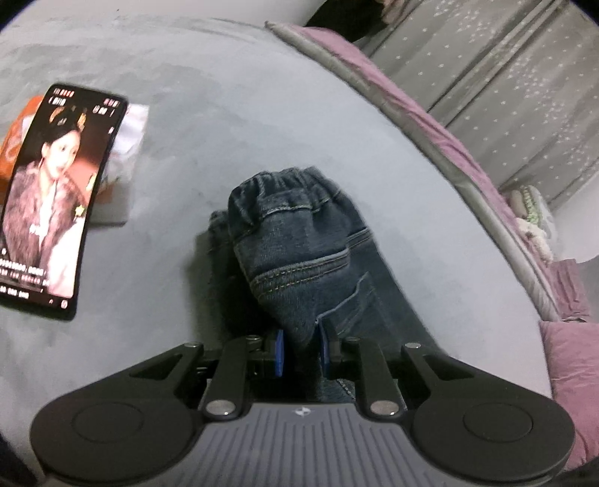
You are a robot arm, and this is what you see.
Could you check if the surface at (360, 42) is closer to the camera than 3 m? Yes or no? yes
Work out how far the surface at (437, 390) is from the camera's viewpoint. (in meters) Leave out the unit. 0.063
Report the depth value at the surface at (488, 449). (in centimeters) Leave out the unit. 3.8
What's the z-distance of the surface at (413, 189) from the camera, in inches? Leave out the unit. 22.6
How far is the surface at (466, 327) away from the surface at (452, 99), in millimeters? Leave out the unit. 2144
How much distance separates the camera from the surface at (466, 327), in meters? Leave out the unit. 0.384
